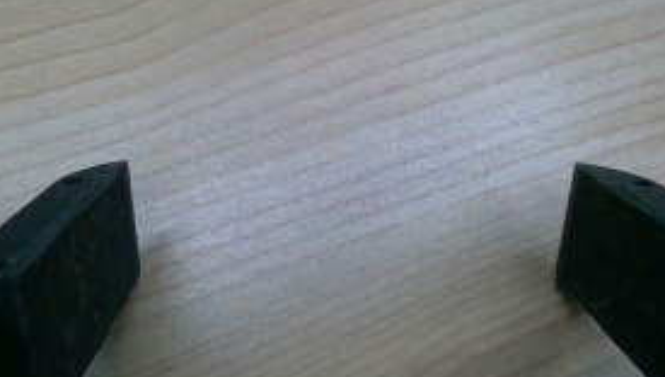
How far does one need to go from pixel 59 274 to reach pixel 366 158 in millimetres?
67

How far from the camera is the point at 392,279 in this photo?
0.336 feet

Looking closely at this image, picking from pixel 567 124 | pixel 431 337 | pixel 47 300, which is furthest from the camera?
pixel 567 124

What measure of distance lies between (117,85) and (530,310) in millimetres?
100

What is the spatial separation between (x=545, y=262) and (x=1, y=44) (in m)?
0.132

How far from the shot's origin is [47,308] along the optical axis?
6.0 cm

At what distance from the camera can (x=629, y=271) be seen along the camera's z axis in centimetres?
7.6

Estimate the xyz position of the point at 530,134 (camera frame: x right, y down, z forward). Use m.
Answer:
(0.044, -0.012, 0.119)

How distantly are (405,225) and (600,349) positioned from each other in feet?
0.135

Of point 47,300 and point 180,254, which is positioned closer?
point 47,300

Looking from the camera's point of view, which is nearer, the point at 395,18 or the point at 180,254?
the point at 180,254

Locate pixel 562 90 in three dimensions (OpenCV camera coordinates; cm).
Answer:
(5.3, -2.3, 12.4)

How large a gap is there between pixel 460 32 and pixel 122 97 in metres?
0.083

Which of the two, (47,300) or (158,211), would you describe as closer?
(47,300)

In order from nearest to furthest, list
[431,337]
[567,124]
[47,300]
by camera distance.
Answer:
1. [47,300]
2. [431,337]
3. [567,124]

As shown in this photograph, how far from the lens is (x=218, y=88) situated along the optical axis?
0.119m

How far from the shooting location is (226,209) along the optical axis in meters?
0.106

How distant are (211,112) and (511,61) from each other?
7.2cm

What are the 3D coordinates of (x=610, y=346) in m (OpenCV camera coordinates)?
(0.050, 0.029, 0.100)

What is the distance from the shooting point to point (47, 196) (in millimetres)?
72

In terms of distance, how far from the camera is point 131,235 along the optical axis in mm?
86

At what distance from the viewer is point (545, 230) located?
0.109 meters

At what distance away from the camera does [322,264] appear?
0.103 meters
